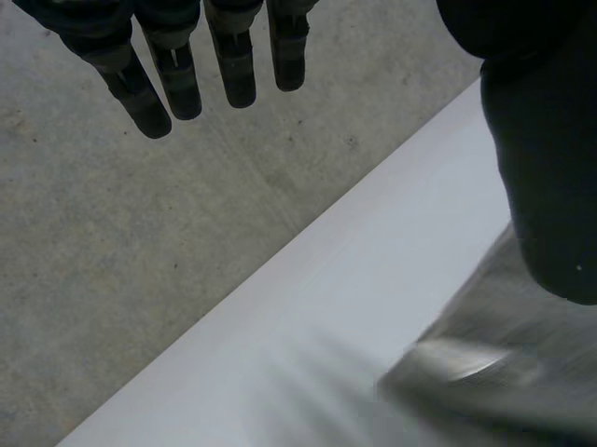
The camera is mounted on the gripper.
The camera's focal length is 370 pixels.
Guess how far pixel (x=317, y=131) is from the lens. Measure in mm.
723
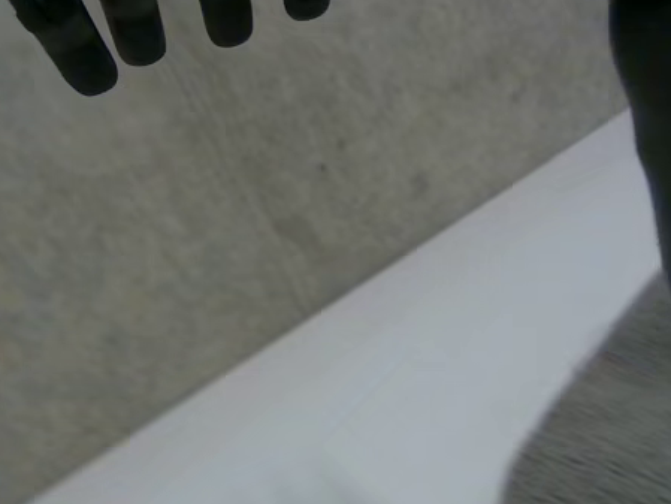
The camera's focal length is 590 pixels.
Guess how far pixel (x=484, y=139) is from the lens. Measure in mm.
813
